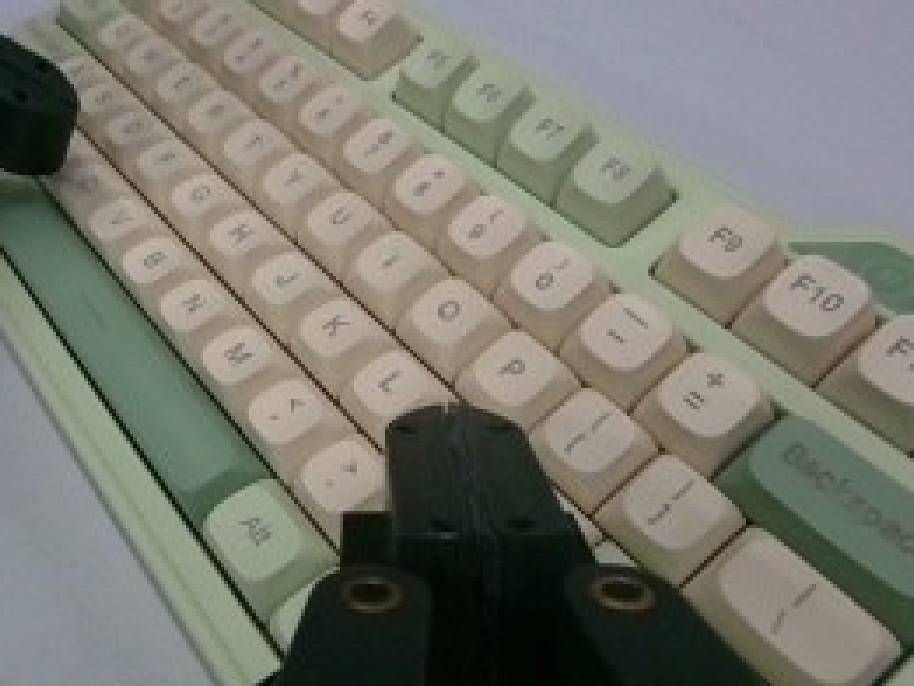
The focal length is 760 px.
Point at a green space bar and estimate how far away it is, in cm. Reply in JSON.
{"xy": [204, 463], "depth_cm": 14.8}
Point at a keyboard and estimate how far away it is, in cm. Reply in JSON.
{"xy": [348, 236], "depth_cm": 16.9}
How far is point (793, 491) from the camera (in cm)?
12.1
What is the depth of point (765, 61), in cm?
22.3
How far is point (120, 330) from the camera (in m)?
0.169
